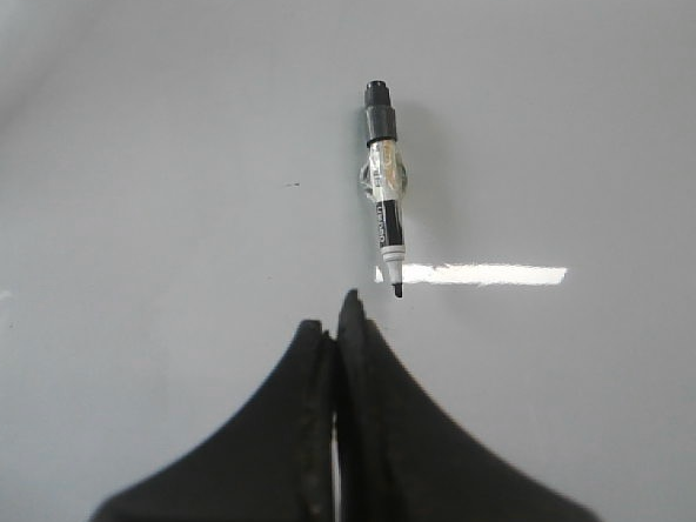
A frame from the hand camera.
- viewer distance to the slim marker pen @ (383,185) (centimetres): 34.8
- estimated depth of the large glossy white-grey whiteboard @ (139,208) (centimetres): 36.9
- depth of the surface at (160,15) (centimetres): 38.4
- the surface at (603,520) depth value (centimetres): 36.0
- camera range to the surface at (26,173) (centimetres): 37.0
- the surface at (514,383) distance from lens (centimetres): 36.4
